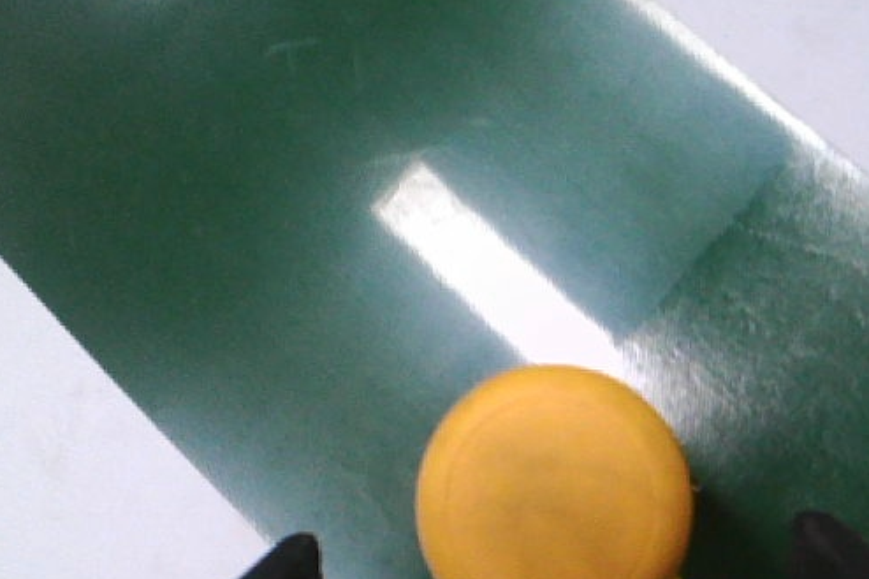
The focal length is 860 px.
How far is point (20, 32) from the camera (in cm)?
22.0
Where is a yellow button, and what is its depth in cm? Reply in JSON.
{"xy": [554, 495], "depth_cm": 13.6}
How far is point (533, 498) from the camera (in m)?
0.14
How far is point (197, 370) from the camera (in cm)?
20.3
